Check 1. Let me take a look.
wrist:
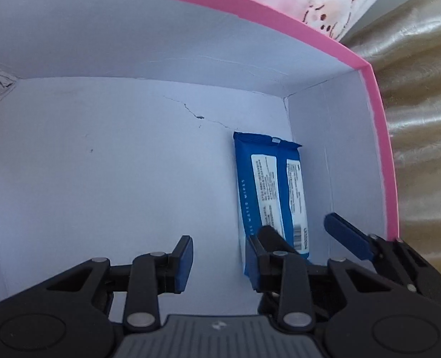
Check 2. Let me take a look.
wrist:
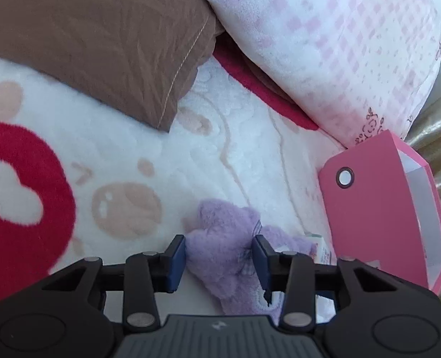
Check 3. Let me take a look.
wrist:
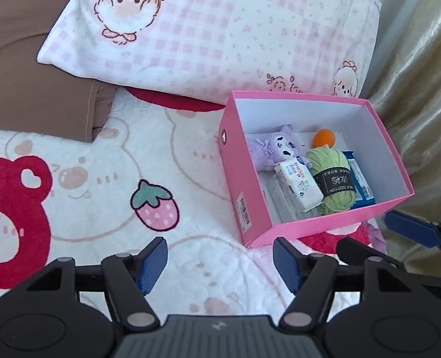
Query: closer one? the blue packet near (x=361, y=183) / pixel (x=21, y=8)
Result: Pixel (x=21, y=8)
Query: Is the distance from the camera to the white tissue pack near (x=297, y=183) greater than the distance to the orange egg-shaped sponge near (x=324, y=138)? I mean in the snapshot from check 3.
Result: No
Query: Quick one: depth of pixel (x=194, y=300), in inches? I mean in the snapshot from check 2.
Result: 6.3 inches
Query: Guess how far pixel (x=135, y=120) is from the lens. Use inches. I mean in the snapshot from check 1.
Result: 7.5 inches
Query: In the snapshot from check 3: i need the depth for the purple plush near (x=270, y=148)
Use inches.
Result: 17.1 inches
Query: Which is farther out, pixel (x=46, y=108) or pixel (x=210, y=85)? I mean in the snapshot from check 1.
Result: Pixel (x=210, y=85)
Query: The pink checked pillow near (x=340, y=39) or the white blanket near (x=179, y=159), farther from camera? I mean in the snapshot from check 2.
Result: The pink checked pillow
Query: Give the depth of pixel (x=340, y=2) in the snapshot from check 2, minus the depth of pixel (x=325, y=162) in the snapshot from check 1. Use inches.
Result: -2.5 inches
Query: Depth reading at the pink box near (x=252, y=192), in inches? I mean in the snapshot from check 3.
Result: 12.9 inches
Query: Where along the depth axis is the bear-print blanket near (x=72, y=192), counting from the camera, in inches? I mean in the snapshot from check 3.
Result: 13.8 inches
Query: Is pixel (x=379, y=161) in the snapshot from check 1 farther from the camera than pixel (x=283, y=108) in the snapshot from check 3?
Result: No
